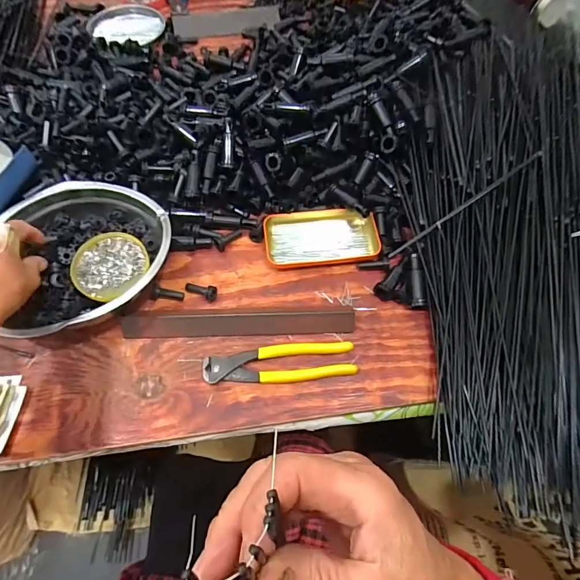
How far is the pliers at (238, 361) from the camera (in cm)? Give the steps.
Opposite edges: (203, 379), (357, 366)
Physical span parallel to the image plane ≈ 17.0 cm
Span in pixels = √((357 − 203)² + (379 − 366)²) = 155 px
Focal length ≈ 400 px
Distance from the camera = focal length × physical span ÷ span in pixels = 400 × 17.0 ÷ 155 = 43.9 cm
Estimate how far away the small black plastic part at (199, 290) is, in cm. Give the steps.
Opposite edges: (185, 289), (217, 293)
Physical span parallel to the image plane ≈ 3.9 cm
Span in pixels = √((217 − 185)² + (293 − 289)²) = 32 px
Distance from the camera = focal length × physical span ÷ span in pixels = 400 × 3.9 ÷ 32 = 48.8 cm
